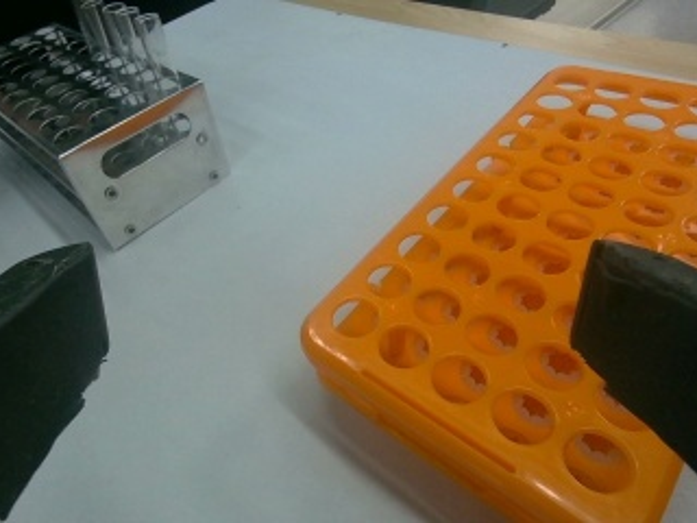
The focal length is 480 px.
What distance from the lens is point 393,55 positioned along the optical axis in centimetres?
44.4

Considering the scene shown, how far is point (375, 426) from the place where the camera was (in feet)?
0.675

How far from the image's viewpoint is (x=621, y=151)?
0.240 m

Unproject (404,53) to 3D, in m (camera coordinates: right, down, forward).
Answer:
(0.050, -0.193, 0.443)

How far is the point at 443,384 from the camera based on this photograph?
0.167 meters

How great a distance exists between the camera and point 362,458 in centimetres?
19.7

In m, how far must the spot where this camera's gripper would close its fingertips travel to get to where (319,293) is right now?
0.148

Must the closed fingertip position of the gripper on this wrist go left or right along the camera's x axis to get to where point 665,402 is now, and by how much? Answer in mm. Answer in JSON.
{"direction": "right", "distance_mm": 48}

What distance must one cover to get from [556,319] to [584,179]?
0.082m

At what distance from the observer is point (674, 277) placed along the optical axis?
72mm

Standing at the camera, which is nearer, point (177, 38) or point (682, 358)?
point (682, 358)

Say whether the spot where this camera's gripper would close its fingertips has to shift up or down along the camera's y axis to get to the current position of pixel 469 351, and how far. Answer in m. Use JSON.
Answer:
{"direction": "down", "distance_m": 0.025}

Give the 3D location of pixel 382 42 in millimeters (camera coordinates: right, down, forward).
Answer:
(32, -214, 466)

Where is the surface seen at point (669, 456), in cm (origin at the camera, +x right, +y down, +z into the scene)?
(9.2, 5.6, 14.4)

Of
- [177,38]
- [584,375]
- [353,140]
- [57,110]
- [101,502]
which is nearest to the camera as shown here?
[584,375]

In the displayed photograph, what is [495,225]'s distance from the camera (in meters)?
0.213

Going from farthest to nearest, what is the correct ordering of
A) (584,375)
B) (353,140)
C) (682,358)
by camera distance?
1. (353,140)
2. (584,375)
3. (682,358)

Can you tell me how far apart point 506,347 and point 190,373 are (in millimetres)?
149

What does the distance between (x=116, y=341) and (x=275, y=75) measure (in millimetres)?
301

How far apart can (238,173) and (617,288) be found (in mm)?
301

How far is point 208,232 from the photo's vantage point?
0.996 feet

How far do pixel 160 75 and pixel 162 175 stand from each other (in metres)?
0.063

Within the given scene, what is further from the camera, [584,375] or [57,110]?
[57,110]

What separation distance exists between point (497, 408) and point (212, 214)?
0.735 feet

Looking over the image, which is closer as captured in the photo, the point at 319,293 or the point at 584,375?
the point at 584,375

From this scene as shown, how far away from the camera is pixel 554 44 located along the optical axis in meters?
0.464

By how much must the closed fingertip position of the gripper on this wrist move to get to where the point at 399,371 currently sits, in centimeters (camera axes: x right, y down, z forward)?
(1.9, 3.2, 5.6)
